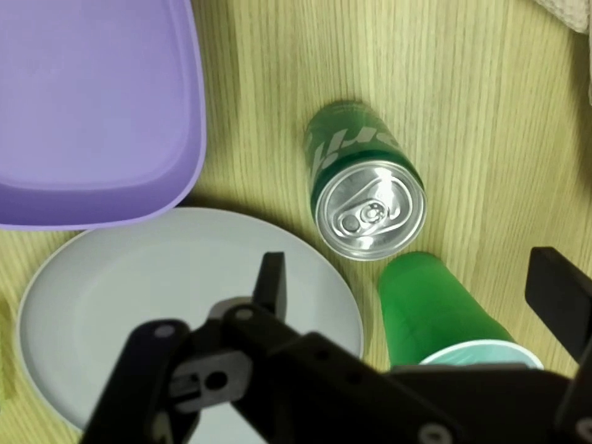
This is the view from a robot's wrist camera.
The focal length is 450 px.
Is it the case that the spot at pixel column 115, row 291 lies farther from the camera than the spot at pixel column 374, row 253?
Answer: yes
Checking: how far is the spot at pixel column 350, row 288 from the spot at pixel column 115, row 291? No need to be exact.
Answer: 181 mm
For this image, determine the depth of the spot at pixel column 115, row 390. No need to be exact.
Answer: 92 mm
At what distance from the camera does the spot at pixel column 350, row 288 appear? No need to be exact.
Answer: 357 mm
